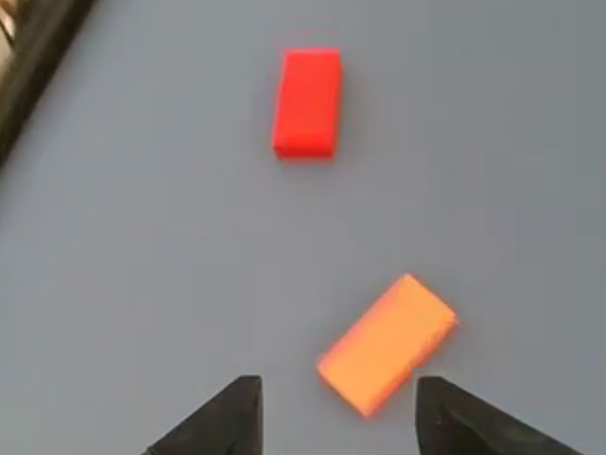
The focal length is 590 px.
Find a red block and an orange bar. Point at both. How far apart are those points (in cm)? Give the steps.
Red block: at (304, 121), depth ≈ 30.6 cm
Orange bar: at (393, 337), depth ≈ 25.9 cm
Offset in the image plane ≈ 11.6 cm
Depth offset = 30.6 - 25.9 = 4.7 cm
Total distance = √(offset in the image plane² + depth offset²) = √(11.6² + 4.7²) = 12.5 cm
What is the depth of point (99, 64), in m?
0.361
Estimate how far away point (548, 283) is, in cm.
27.2
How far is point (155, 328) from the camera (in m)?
0.296
